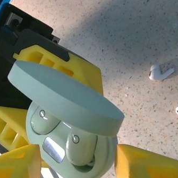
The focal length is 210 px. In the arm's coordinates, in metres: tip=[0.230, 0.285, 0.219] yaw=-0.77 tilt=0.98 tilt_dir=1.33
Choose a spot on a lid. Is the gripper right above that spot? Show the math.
Lid: pixel (63, 96)
Where the gripper would land: (88, 154)
Gap right in the image ≈ 0.010 m (measured in the arm's xy plane; from this camera angle, the point appears left of the landing spot)
Gap up in the image ≈ 0.021 m
Image right, in the arm's axes = (cos(yaw), sin(yaw)) = (cos(-0.77), sin(-0.77)) = (0.718, -0.696)
Image up, in the arm's axes = (-sin(yaw), cos(yaw)) = (0.696, 0.718)
Move = gap right × image right + gap up × image up = 0.010 × (0.718, -0.696) + 0.021 × (0.696, 0.718) = (0.022, 0.008) m
Goal = tip + move = (0.230, 0.285) + (0.022, 0.008) = (0.252, 0.293) m
Length of the move = √(0.022² + 0.008²) = 0.023 m
Lined up (within 0.02 m)? 0.023 ≥ 0.02, so no
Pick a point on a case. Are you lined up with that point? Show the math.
Case: pixel (87, 171)
Where the gripper would land: (88, 154)
Gap right in the image ≈ -0.004 m
Gap up in the image ≈ -0.008 m
Image right, in the arm's axes = (cos(yaw), sin(yaw)) = (cos(-0.77), sin(-0.77)) = (0.718, -0.696)
Image up, in the arm's axes = (-sin(yaw), cos(yaw)) = (0.696, 0.718)
Move = gap right × image right + gap up × image up = -0.004 × (0.718, -0.696) + (-0.008) × (0.696, 0.718) = (-0.008, -0.003) m
Goal = tip + move = (0.230, 0.285) + (-0.008, -0.003) = (0.222, 0.282) m
Length of the move = √((-0.008)² + (-0.003)²) = 0.009 m
Lined up (within 0.02 m)? 0.009 < 0.02, so yes
